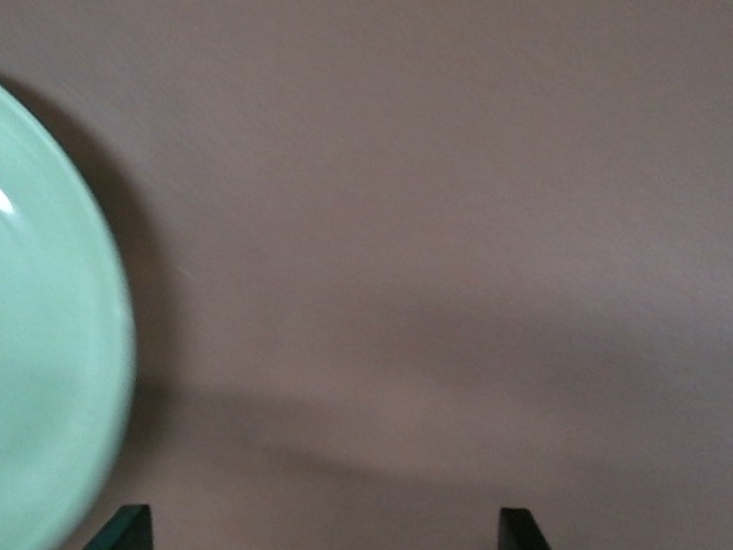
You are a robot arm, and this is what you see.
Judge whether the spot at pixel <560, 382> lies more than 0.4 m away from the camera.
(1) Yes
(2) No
2
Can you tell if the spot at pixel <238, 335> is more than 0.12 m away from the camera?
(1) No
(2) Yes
2
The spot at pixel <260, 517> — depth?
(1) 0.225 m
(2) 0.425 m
1
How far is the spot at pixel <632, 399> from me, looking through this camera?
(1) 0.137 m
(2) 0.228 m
2
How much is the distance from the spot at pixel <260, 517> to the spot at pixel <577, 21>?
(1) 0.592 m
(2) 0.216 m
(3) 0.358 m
2
